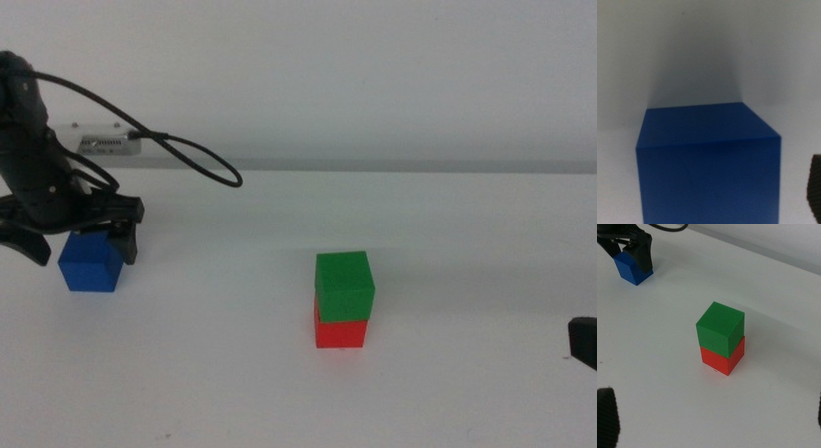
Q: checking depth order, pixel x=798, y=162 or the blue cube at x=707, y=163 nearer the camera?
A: The blue cube at x=707, y=163
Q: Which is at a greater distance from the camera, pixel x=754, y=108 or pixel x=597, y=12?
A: Pixel x=754, y=108
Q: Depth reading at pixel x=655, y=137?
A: 11.5 centimeters
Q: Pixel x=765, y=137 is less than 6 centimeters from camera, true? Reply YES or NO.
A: NO
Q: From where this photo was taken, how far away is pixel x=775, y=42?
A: 14.9 centimeters
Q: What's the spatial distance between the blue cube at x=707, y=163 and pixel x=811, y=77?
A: 8.1 centimeters
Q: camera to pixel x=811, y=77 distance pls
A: 15.6 centimeters
